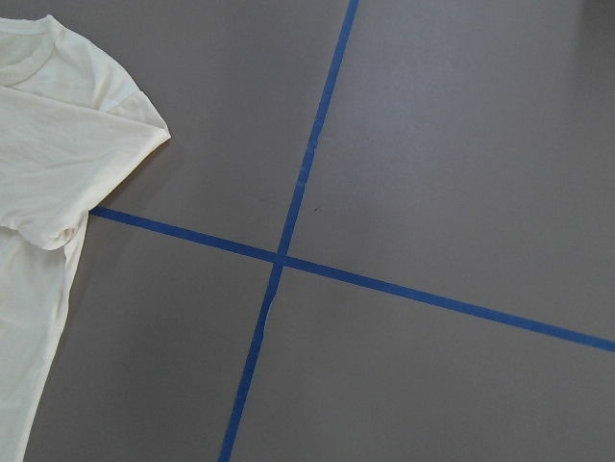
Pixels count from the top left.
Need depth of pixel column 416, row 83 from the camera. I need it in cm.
47.1
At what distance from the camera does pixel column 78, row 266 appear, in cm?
42.4
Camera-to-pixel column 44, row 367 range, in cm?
40.2
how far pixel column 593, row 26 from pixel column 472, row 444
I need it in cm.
46.1
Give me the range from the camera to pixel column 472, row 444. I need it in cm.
40.5
